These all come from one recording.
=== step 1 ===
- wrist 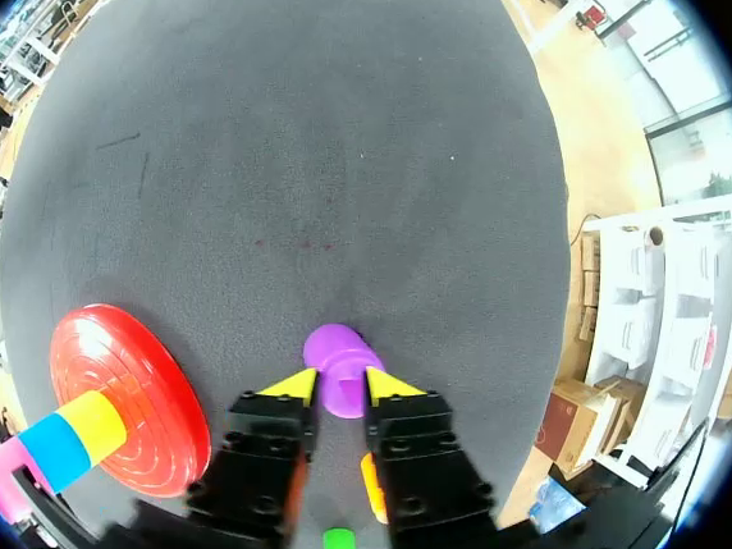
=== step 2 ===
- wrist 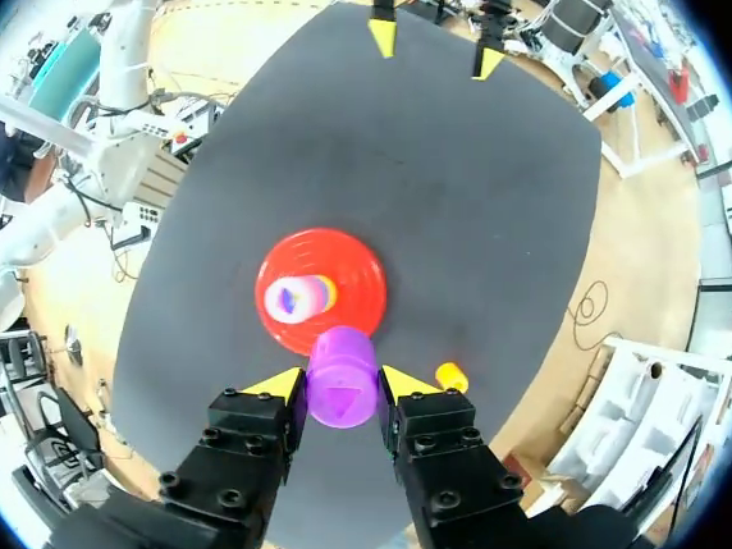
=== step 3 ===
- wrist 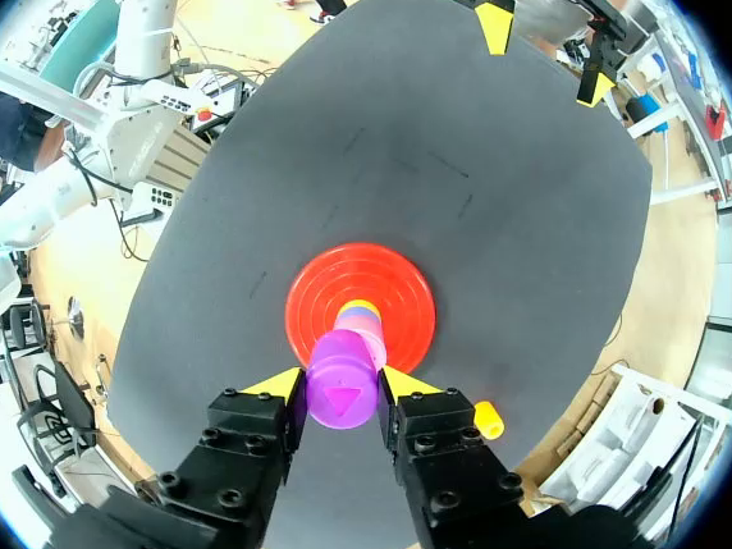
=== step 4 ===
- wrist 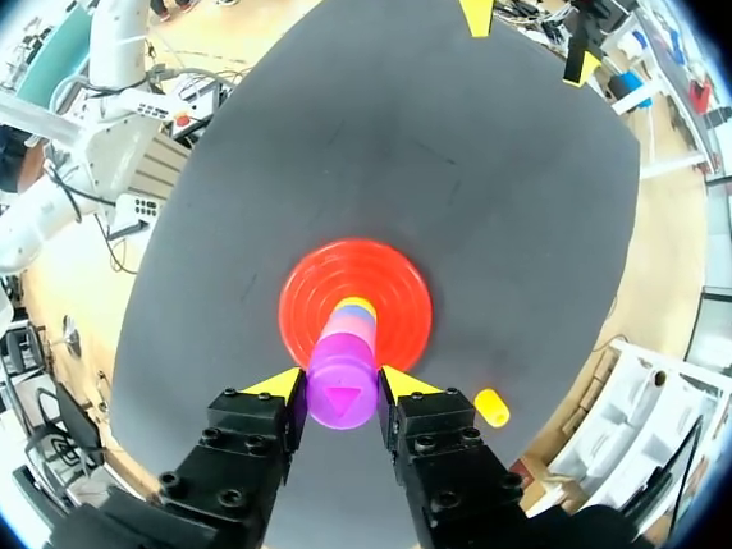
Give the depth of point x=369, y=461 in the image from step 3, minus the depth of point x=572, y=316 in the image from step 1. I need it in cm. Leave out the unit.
-74.8

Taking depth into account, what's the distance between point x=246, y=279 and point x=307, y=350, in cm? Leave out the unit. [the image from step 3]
12.0

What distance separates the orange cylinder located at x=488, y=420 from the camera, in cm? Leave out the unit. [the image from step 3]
27.4

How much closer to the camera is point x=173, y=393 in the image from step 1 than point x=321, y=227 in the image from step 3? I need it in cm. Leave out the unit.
18.3

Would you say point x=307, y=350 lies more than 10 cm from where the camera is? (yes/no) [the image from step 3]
yes

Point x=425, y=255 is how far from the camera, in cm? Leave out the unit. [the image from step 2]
36.1

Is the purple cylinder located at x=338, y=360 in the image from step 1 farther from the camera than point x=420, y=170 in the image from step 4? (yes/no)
no

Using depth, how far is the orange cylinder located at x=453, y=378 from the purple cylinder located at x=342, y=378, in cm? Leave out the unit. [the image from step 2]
26.3

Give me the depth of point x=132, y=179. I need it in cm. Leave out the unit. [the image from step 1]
13.3

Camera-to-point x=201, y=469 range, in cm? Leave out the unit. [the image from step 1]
13.1

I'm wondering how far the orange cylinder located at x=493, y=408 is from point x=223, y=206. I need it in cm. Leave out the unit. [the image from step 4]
42.1

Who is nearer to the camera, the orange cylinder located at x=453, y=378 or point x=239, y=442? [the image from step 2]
point x=239, y=442

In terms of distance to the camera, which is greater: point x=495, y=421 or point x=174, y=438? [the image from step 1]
point x=495, y=421

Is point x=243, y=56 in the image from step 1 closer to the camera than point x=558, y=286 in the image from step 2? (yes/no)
yes

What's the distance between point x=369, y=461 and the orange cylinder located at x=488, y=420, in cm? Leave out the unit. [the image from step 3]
17.4

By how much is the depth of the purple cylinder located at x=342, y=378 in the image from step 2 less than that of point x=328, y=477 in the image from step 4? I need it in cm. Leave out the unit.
21.9

